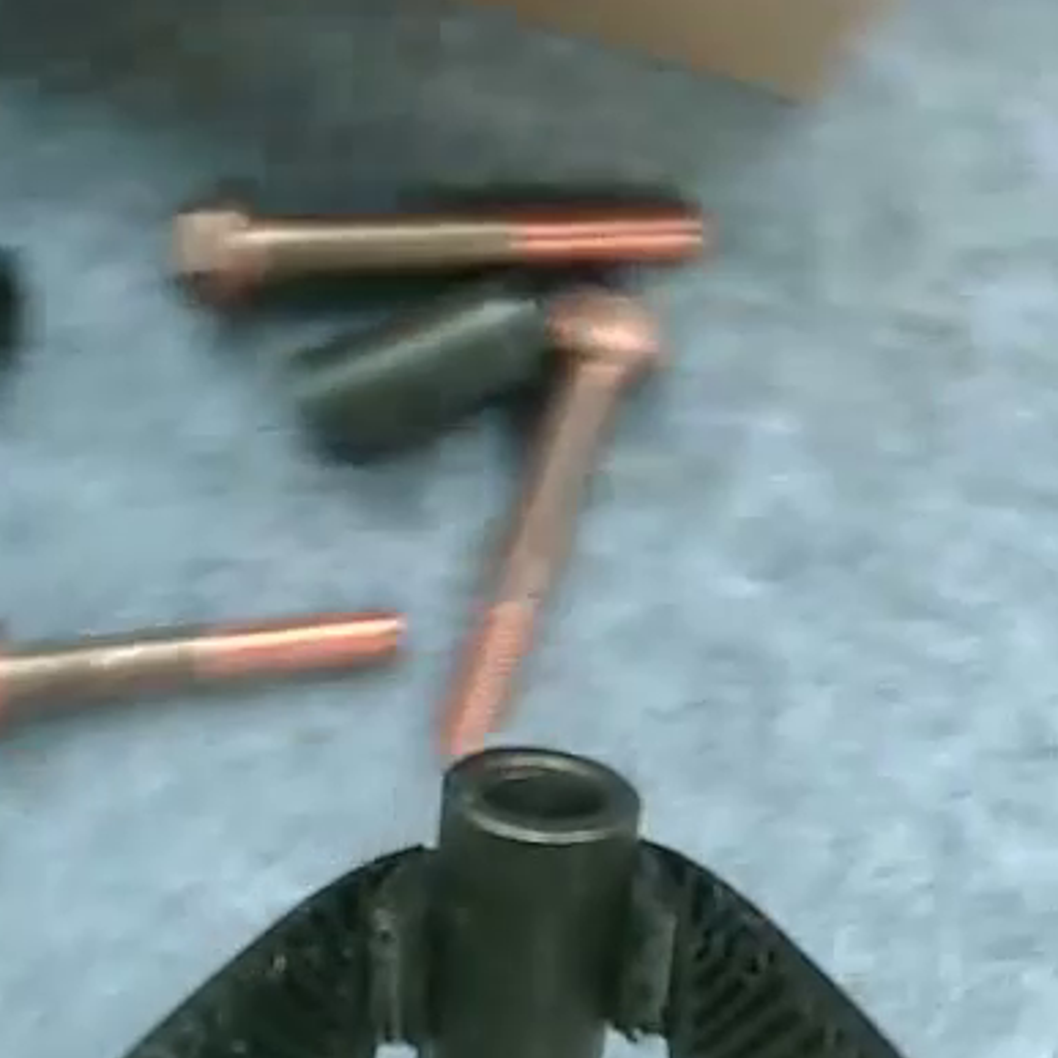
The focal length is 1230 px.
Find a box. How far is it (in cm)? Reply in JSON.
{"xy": [780, 42], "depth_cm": 15.6}
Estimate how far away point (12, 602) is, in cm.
19.8
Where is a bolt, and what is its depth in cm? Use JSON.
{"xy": [611, 337], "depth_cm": 17.2}
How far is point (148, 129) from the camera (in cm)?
18.4
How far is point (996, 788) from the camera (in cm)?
19.5
